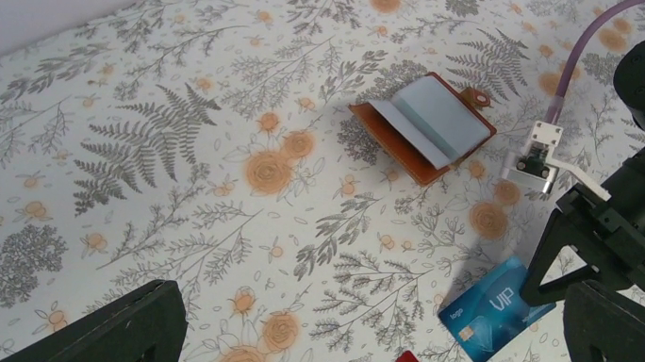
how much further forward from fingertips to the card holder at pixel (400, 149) 26.3 centimeters forward.
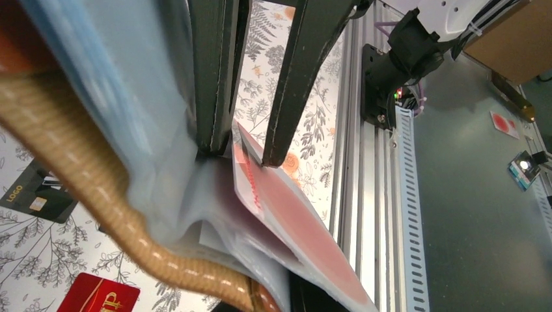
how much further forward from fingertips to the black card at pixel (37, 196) 14.0 centimeters forward.
